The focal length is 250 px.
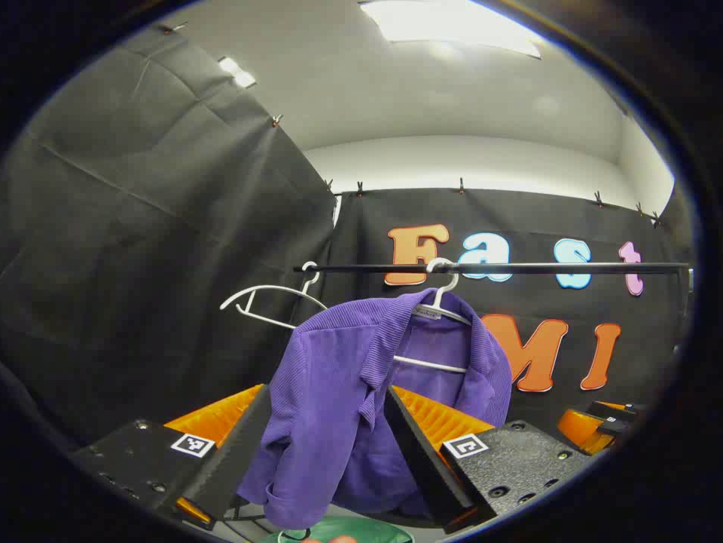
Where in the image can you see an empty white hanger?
[265, 302]

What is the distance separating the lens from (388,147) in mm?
2270

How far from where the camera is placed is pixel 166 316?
44.5 centimetres

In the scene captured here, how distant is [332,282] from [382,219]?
17.28 inches

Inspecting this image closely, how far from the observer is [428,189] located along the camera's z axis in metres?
1.138

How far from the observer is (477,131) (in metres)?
1.832

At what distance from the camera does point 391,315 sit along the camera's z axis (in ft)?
1.081

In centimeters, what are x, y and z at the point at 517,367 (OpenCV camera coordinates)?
(54.0, 35.5, 62.5)

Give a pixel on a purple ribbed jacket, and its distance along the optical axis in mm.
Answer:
[333, 377], 293 mm

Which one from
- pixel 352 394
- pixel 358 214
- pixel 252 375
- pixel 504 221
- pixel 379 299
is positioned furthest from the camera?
pixel 358 214

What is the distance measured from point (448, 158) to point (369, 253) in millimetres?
1538

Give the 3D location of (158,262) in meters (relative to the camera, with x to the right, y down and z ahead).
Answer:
(-0.482, -0.027, 0.425)

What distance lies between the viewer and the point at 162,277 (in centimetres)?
43.7

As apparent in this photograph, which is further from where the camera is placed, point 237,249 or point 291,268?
point 291,268

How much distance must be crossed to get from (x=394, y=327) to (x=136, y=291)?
0.553 metres

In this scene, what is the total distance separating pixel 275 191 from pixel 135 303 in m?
0.694

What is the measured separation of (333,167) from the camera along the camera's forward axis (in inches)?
96.06

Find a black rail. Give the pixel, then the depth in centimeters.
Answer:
[529,266], 29.0 centimeters

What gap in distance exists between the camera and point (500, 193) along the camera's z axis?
94.4 cm

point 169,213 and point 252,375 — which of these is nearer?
point 169,213
